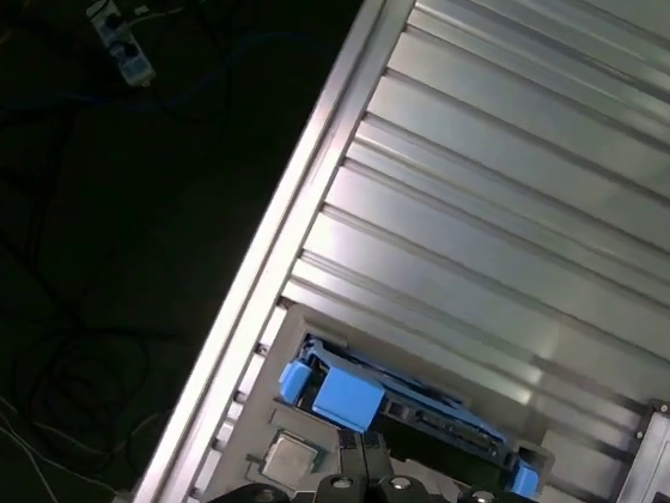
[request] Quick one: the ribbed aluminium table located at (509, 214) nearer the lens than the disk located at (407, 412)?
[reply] Nope.
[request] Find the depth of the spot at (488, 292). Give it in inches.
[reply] 14.6
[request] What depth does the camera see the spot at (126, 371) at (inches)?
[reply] 45.7
